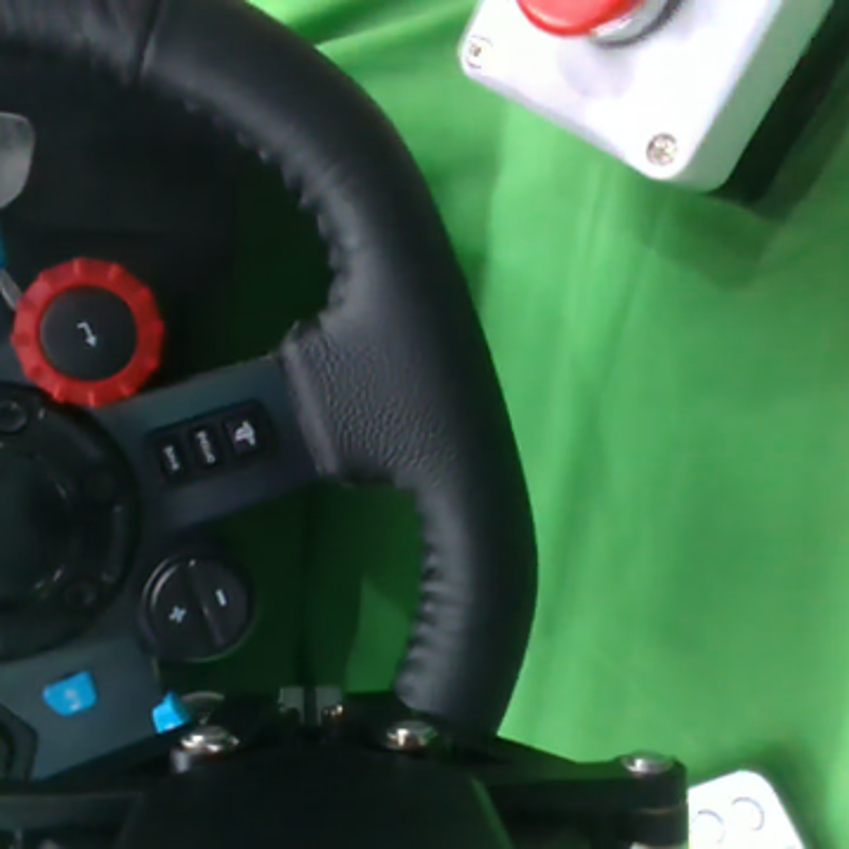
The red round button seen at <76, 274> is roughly 3 cm across.
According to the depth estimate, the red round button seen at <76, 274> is 25 cm from the camera.
